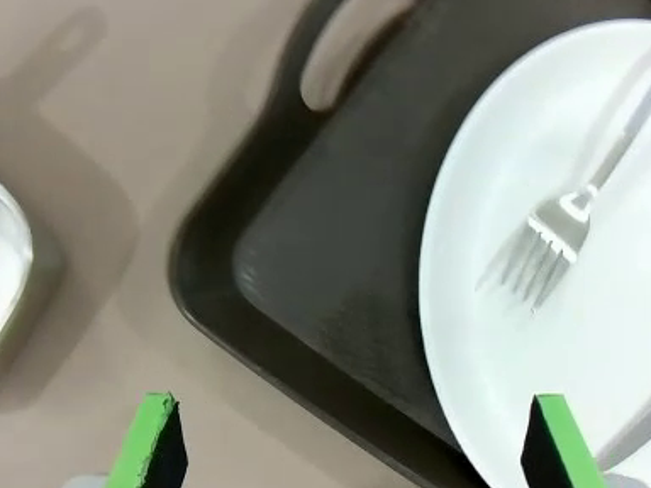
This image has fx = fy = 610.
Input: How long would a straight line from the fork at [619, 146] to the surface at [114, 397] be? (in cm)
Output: It comes to 25.8 centimetres.
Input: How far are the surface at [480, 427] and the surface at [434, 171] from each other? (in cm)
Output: Approximately 11.4 centimetres.
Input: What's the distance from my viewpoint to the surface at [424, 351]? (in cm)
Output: Roughly 26.5 centimetres from the viewpoint.
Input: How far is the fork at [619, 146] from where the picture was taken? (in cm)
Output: 26.0 centimetres.
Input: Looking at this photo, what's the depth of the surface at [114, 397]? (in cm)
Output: Maybe 26.3 centimetres.
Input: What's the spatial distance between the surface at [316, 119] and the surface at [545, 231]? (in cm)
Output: My estimate is 11.1 centimetres.
